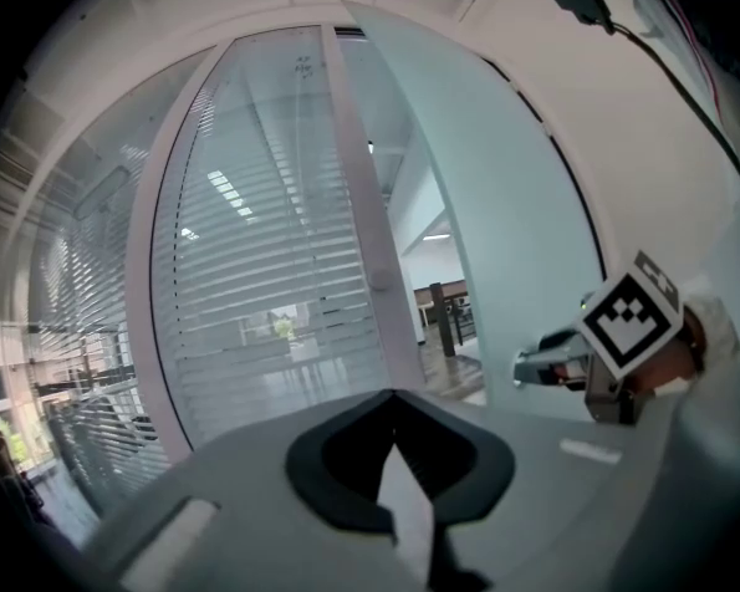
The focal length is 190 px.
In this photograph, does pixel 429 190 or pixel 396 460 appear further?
pixel 429 190

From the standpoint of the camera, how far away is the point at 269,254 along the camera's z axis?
249mm

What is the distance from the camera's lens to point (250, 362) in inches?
9.11

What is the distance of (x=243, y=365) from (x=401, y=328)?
0.754 feet

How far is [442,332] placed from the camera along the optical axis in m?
2.528

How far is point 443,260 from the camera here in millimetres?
3420

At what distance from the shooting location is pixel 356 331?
0.255 meters

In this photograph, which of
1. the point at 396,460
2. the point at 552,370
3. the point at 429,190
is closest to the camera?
the point at 552,370

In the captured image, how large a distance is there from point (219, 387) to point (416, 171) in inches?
115.89

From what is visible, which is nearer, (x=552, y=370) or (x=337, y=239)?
(x=552, y=370)

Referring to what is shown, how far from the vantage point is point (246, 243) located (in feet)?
0.804

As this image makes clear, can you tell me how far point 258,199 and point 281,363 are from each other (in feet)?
0.810

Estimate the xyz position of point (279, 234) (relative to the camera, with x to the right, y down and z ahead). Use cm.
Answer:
(-13.2, -8.9, 25.3)

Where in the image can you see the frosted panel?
(476,230)

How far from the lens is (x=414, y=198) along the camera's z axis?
256.2cm

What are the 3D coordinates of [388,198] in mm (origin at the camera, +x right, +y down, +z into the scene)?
(353, -1960, 3494)

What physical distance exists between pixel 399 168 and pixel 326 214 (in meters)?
3.208

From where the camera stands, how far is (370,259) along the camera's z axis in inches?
10.47
